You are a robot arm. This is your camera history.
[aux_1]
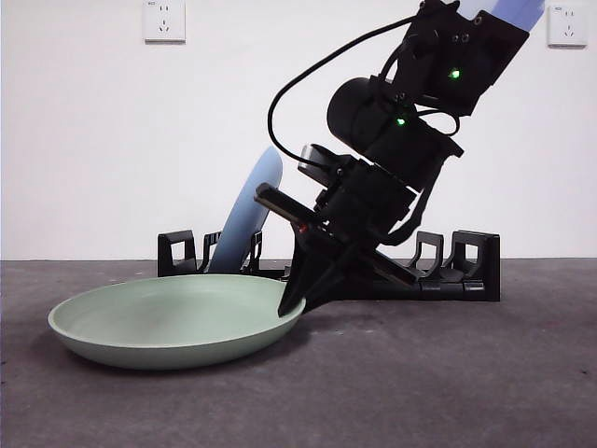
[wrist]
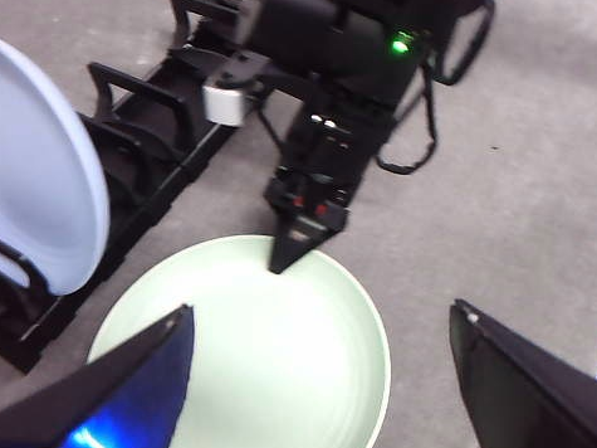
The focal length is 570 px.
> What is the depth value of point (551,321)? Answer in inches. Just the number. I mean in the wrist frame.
16.0
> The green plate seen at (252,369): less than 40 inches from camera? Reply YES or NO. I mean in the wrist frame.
YES
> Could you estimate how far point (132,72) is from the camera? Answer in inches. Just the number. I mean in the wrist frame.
24.0
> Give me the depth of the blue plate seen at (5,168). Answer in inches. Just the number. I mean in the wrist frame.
17.3
